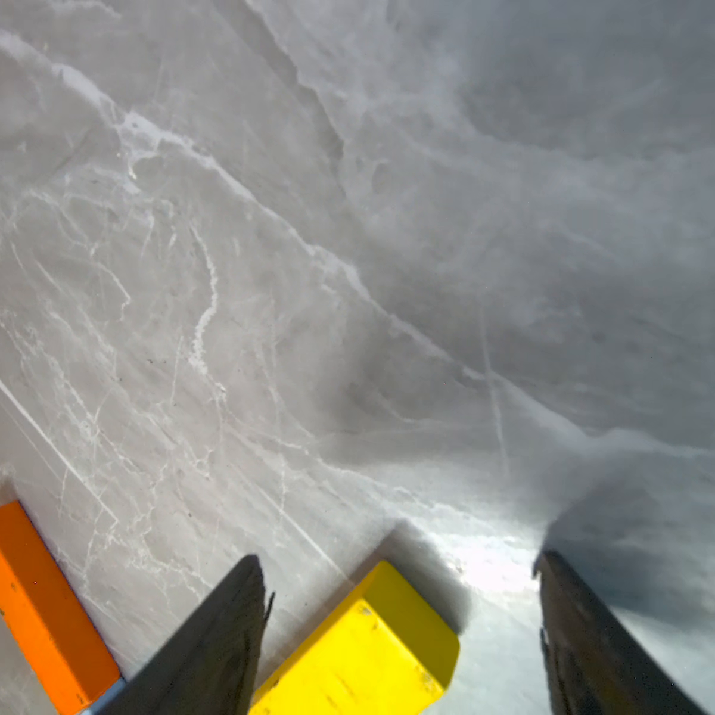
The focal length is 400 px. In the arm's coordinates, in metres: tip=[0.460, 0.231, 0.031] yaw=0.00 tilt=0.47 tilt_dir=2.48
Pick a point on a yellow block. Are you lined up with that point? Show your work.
Yellow block: at (376, 659)
Where the gripper would land: (425, 540)
Error right in the image ≈ -0.007 m
Error up in the image ≈ -0.024 m
Image right, in the arm's axes = (cos(yaw), sin(yaw)) = (cos(0.00), sin(0.00)) = (1.000, 0.000)
Image up, in the arm's axes = (-sin(yaw), cos(yaw)) = (0.000, 1.000)
Move = error right * image right + error up * image up = -0.007 * (1.000, 0.000) + (-0.024) * (0.000, 1.000) = (-0.007, -0.024) m
New position = tip + move = (0.460, 0.231) + (-0.007, -0.024) = (0.453, 0.207) m
Length of the move = sqrt((-0.007)^2 + (-0.024)^2) = 0.025 m
Lined up (within 0.02 m)? 0.025 >= 0.02, so no
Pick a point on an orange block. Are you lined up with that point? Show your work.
Orange block: at (51, 627)
Where the gripper would land: (425, 540)
Error right in the image ≈ -0.161 m
Error up in the image ≈ -0.073 m
Image right, in the arm's axes = (cos(yaw), sin(yaw)) = (cos(0.00), sin(0.00)) = (1.000, 0.000)
Image up, in the arm's axes = (-sin(yaw), cos(yaw)) = (0.000, 1.000)
Move = error right * image right + error up * image up = -0.161 * (1.000, 0.000) + (-0.073) * (0.000, 1.000) = (-0.161, -0.073) m
New position = tip + move = (0.460, 0.231) + (-0.161, -0.073) = (0.299, 0.158) m
Length of the move = sqrt((-0.161)^2 + (-0.073)^2) = 0.177 m
Lined up (within 0.02 m)? 0.177 >= 0.02, so no
